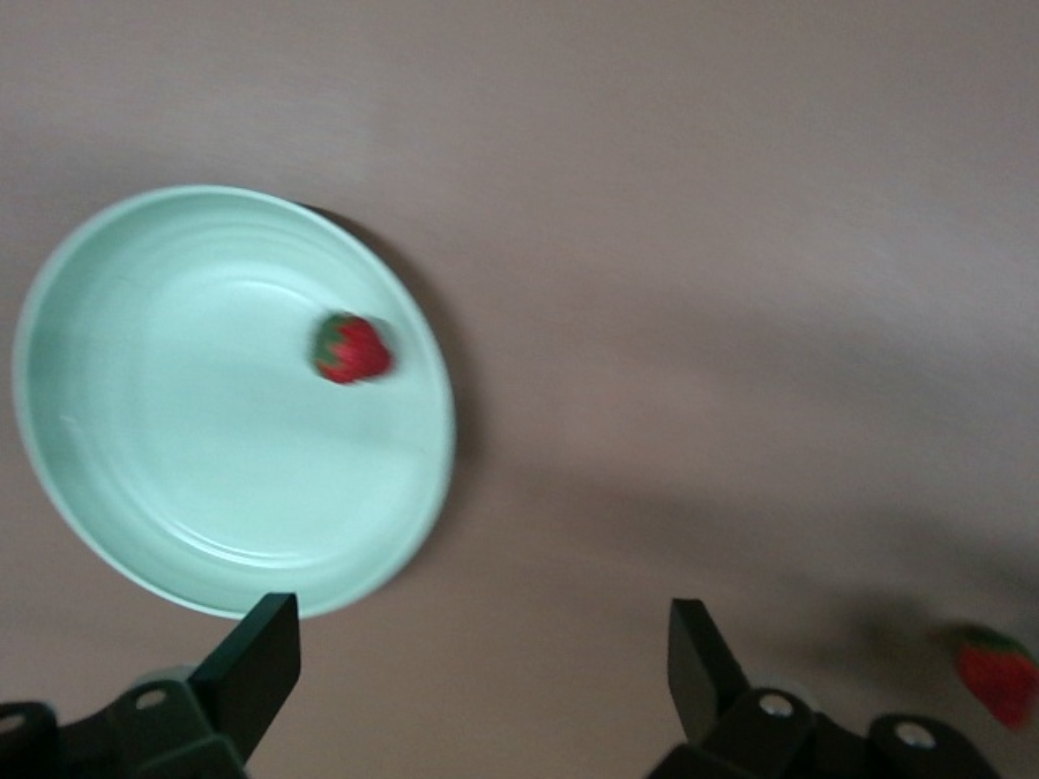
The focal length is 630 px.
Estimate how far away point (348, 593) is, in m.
0.29
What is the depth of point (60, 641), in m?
0.34
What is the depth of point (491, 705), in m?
0.33
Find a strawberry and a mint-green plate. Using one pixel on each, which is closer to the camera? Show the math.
Strawberry: at (353, 348), depth ≈ 26.0 cm
Mint-green plate: at (112, 487), depth ≈ 30.4 cm
Compare the depths: 26.0 < 30.4
Closer: strawberry
